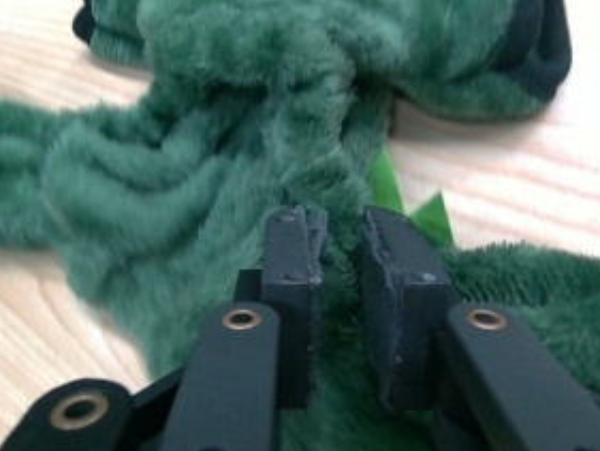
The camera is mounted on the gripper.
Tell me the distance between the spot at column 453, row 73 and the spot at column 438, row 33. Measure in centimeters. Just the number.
1.2
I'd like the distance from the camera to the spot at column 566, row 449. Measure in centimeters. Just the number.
4.5
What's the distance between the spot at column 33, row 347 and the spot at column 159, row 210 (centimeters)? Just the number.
5.8
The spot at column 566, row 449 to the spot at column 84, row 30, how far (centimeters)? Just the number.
21.6
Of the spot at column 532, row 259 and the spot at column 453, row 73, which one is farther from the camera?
spot at column 453, row 73
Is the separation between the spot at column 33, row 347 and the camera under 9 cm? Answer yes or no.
No.
